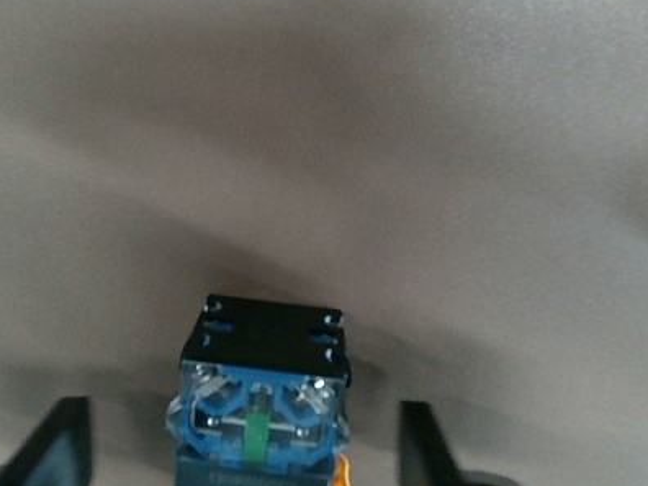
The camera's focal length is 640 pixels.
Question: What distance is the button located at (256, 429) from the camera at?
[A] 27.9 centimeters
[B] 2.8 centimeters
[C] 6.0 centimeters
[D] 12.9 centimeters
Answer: D

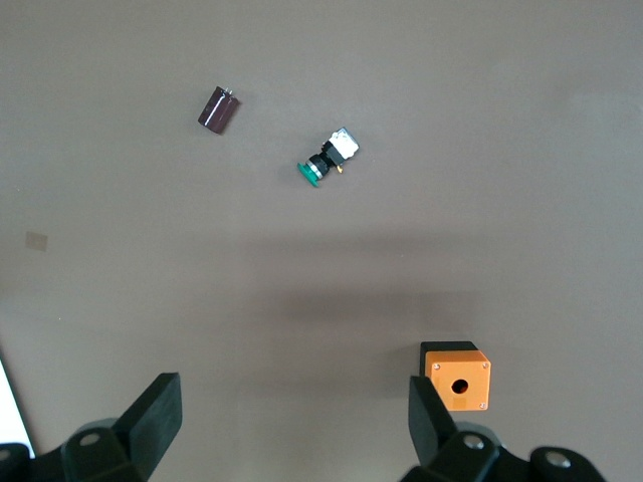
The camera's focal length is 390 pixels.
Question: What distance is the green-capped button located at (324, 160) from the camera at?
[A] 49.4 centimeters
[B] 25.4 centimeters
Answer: A

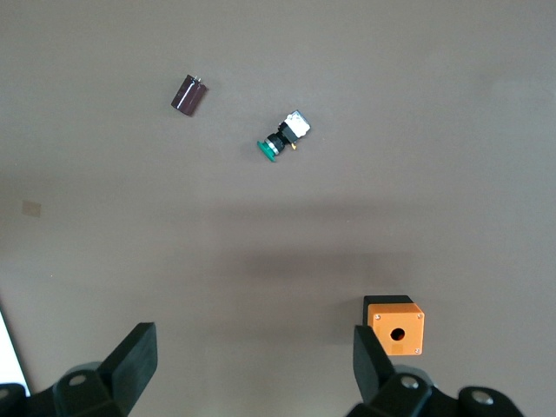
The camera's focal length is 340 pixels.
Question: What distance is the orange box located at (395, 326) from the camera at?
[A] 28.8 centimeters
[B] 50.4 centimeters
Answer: B

